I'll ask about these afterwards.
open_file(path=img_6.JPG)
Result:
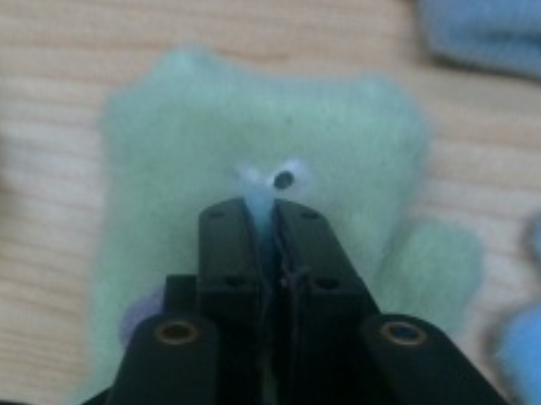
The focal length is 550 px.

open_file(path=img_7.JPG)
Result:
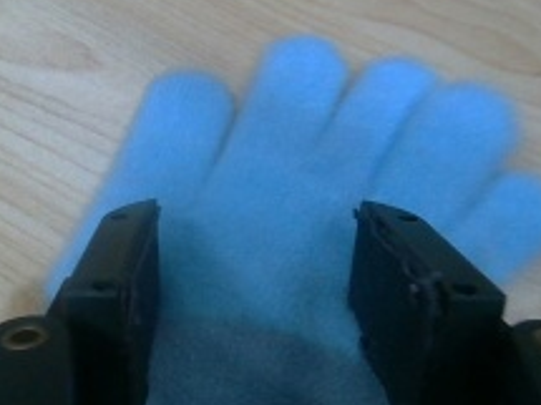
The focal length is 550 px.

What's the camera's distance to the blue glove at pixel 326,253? 99 mm.
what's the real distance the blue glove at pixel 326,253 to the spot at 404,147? 27 mm.
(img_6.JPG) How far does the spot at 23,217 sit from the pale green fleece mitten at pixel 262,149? 68 mm.
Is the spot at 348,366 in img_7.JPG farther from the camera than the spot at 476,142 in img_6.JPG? Nope.
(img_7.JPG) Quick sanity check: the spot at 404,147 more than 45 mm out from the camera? Yep.
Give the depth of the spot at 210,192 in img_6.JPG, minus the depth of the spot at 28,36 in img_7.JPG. -38 mm.
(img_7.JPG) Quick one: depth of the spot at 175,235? 98 mm.
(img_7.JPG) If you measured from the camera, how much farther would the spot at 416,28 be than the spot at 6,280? 40 mm.
